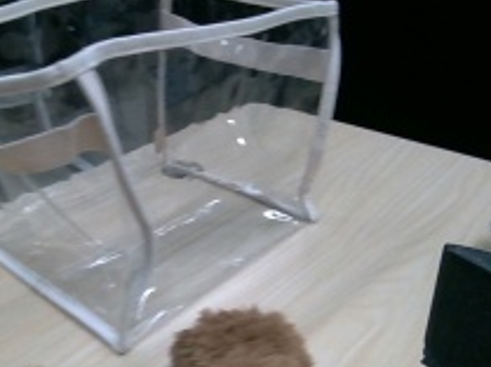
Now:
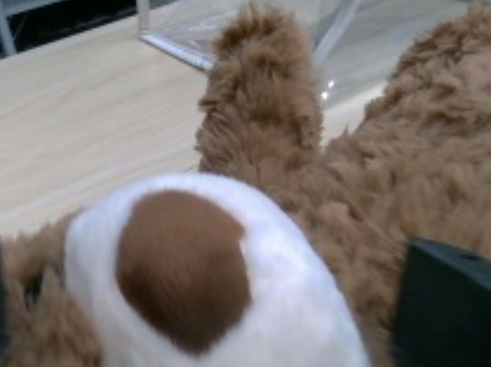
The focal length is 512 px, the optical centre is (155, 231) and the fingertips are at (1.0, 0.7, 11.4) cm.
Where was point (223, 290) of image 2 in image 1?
out of view
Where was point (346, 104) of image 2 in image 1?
[162, 331]
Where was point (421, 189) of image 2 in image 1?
out of view
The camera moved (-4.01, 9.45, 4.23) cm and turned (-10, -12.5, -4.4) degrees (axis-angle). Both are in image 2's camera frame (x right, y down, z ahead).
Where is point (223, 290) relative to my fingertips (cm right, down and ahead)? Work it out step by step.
Match in image 1: out of view, so can't triangulate
Estimated depth ≈ 8.7 cm
Right of the camera = (x - centre x) × depth / focal length = (223 - 155) × 8.7 / 512 = 1.2 cm
Down from the camera = (y - centre y) × depth / focal length = (290 - 231) × 8.7 / 512 = 1.0 cm
Offset = (right, down, depth) - fingertips = (1.2, 1.0, 8.7) - (1.0, 0.7, 11.4) = (0.2, 0.3, -2.7) cm
Would closing now pinch that exact spot? maybe
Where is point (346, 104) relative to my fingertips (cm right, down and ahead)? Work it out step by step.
Match in image 1: (162, 331)
Lens distortion: small
Without the rotation = (162, 331) rotated by (10, 12.5, 4.4) degrees = (270, 246)
Disparity in y = 246 - 104 = 142 px
Pixels from centre = 246 - 231 = 15 px
Depth = (focal length × move down - pixels from centre × move ahead) / disparity = (512 × 9.45 - 15 × 4.23) / 142 = (4838.4 - 63.45) / 142 = 4774.95 / 142 = 33.6 cm
Right of the camera = (x - centre x) × depth / focal length = (346 - 155) × 33.6 / 512 = 12.5 cm
Down from the camera = (y - centre y) × depth / focal length = (104 - 231) × 33.6 / 512 = -8.3 cm
Offset = (right, down, depth) - fingertips = (12.5, -8.3, 33.6) - (1.0, 0.7, 11.4) = (11.5, -9.0, 22.2) cm
Would closing now pinch that exact spot? no
